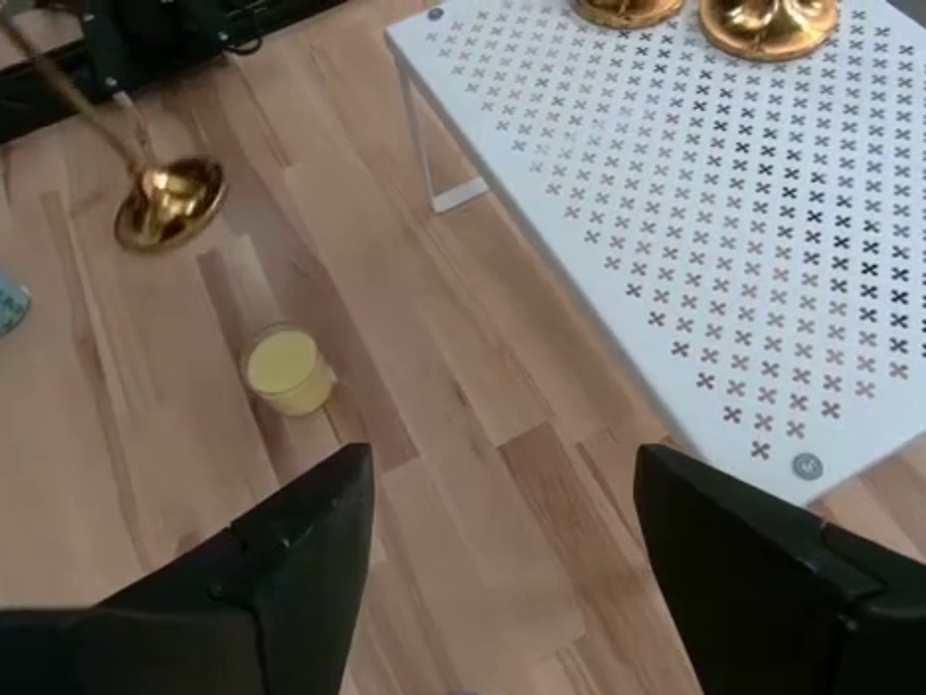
From where the fingers are now, what move reaches the brass candle stick holder @ (770,30)? Give all three directions. (in centimeters) Answer in JSON. Use signs: + is left and down and forward.
=> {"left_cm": -14.9, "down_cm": -9.9, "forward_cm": 26.2}
At what distance from the camera does the yellow candle appear (centimeters)? Answer in JSON.
=> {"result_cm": 39.9}
Estimate how far the yellow candle sits to the left or right of the gripper tips. (in centimeters) Answer in JSON. Use signs: + is left.
=> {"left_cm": 11.4}
